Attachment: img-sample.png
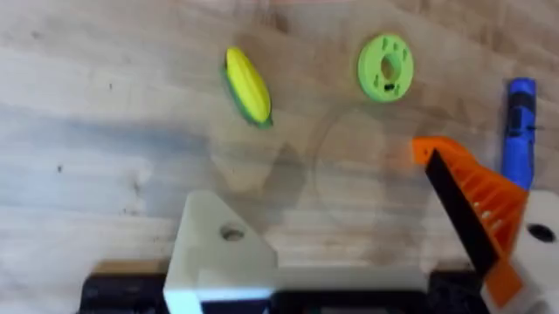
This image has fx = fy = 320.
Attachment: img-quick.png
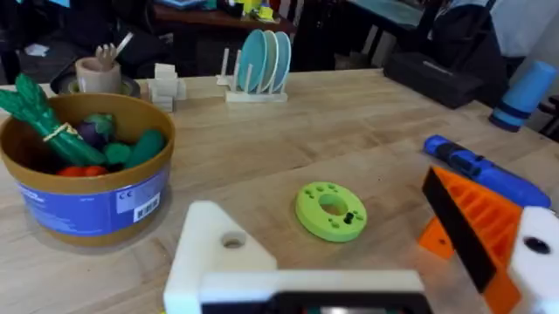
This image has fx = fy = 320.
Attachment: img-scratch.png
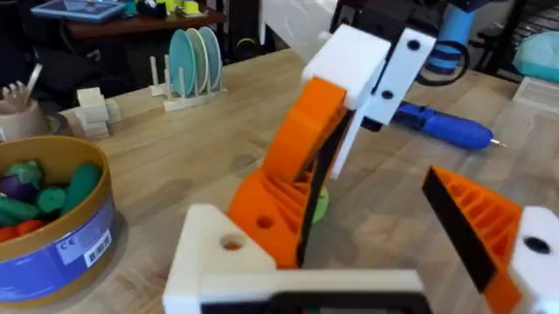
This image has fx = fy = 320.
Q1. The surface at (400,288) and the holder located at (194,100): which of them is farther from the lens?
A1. The holder located at (194,100)

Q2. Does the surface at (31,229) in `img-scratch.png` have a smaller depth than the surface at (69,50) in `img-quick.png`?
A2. Yes

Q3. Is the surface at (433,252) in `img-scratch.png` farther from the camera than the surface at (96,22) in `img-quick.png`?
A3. No

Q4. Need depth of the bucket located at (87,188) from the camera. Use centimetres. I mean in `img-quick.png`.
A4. 24cm

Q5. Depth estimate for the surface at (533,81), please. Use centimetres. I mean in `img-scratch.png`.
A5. 69cm

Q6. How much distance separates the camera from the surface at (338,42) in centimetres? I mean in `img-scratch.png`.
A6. 18cm

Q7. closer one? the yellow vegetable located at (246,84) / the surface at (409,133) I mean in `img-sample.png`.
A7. The yellow vegetable located at (246,84)

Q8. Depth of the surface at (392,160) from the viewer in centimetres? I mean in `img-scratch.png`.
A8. 50cm

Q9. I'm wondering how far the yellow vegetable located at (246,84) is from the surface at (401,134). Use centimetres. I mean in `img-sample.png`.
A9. 26cm

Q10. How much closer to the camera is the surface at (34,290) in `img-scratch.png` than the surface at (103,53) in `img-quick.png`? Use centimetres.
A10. 19cm

